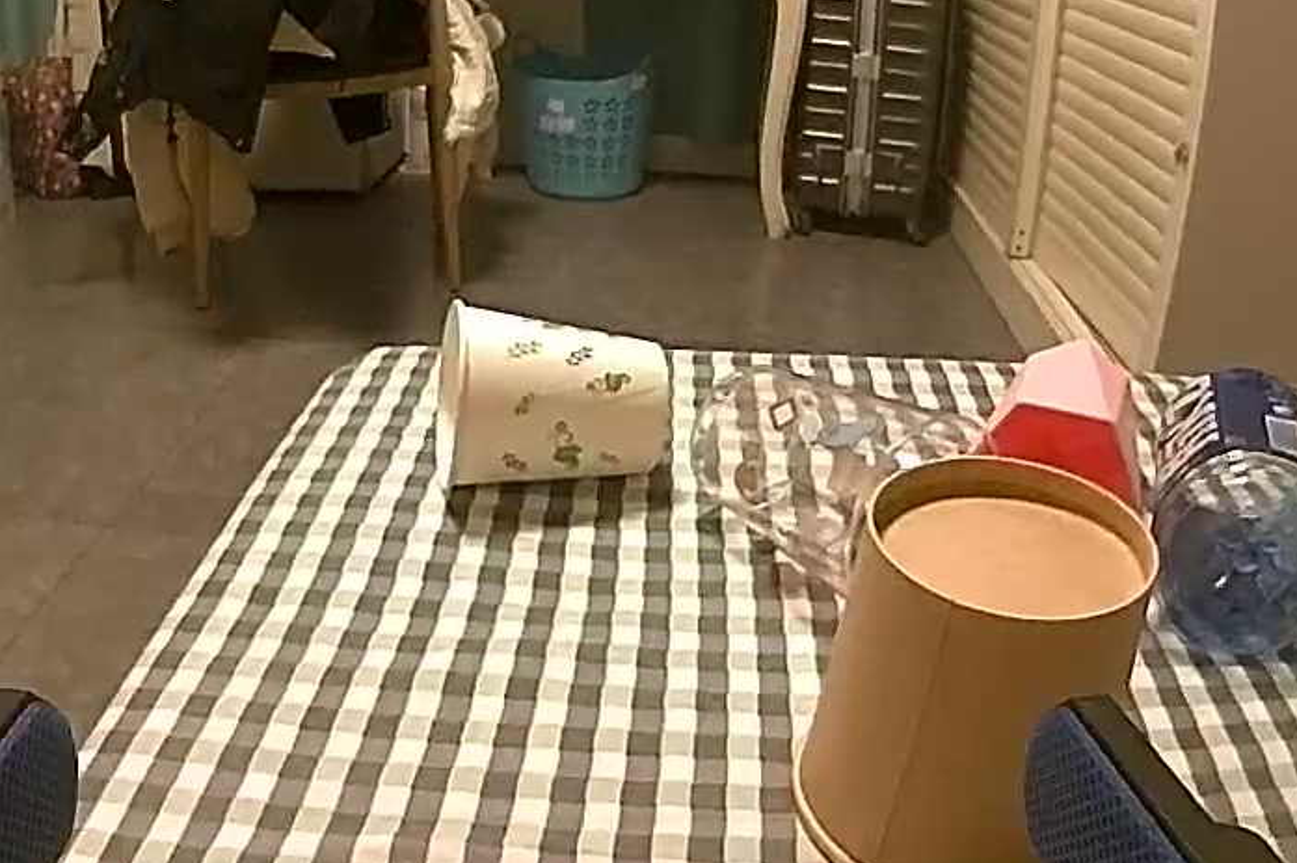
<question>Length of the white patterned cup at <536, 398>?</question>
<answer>8.3 cm</answer>
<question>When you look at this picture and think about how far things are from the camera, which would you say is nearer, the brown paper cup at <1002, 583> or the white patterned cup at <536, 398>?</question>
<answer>the brown paper cup</answer>
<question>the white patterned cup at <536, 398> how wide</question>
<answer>5.5 cm</answer>
